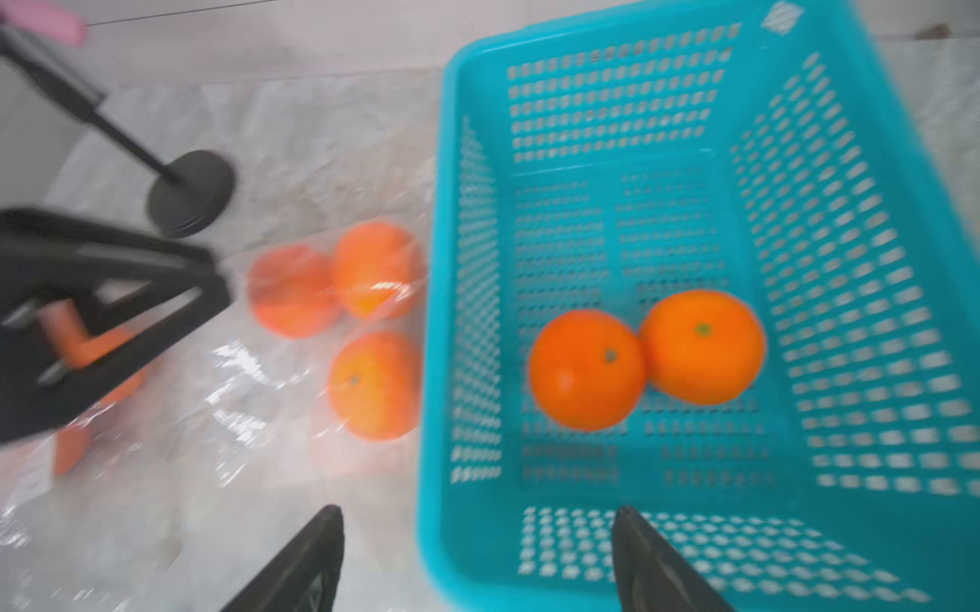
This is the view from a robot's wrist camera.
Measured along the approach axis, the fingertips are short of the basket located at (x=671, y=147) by 11.8 inches.
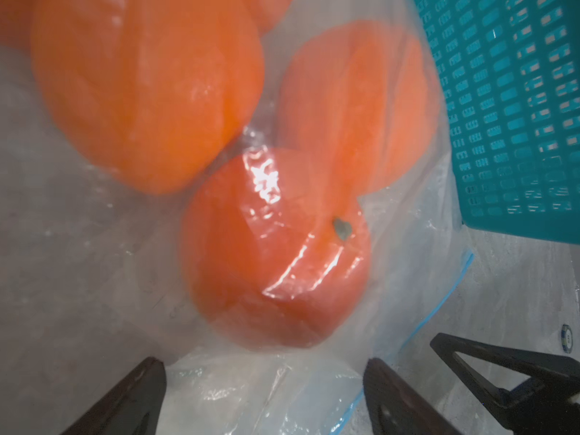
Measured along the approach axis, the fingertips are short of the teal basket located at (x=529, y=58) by 5.4 inches.
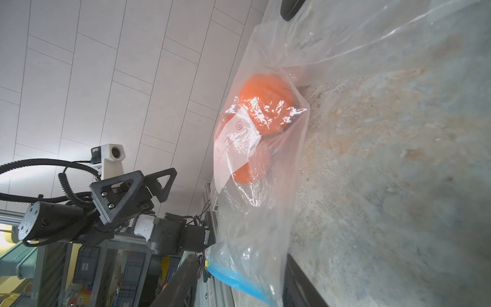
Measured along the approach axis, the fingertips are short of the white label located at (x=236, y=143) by 6.6 inches.
